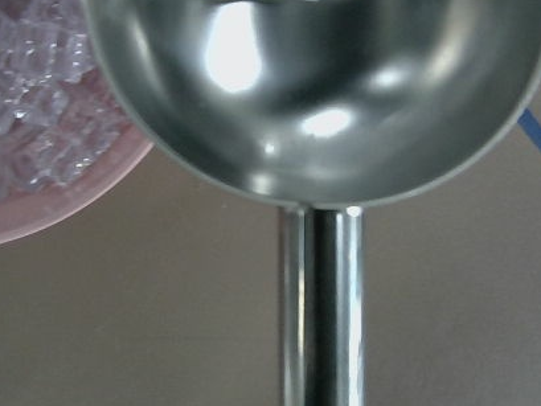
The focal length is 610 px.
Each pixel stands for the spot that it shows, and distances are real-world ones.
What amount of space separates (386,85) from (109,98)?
159 millimetres

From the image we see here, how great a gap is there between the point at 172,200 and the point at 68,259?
2.47 inches

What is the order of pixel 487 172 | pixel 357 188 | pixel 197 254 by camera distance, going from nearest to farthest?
pixel 357 188, pixel 197 254, pixel 487 172

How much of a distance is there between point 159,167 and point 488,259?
19.7cm

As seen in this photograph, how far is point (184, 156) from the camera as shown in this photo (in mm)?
127

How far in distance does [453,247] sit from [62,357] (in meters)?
0.225

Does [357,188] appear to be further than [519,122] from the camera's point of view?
No

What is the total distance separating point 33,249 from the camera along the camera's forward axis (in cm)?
32.0

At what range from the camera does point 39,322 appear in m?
0.324

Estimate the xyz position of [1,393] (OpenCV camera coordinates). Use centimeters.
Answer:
(-14.1, 10.0, 32.5)

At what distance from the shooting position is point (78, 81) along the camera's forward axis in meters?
0.262

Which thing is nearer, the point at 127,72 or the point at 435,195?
the point at 127,72

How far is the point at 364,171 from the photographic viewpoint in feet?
0.427

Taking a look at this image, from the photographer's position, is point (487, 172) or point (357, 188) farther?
point (487, 172)

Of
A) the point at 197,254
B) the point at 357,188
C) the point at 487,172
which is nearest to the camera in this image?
the point at 357,188

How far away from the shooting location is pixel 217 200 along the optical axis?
1.088ft

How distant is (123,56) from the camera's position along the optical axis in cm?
12.9

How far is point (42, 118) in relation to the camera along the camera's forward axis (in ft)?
0.861

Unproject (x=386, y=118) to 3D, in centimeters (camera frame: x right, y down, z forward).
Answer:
(2.6, -1.9, 13.7)

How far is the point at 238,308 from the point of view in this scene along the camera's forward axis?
1.115ft

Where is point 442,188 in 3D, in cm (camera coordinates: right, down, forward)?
(9.8, -0.8, 35.1)

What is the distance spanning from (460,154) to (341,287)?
0.040 m
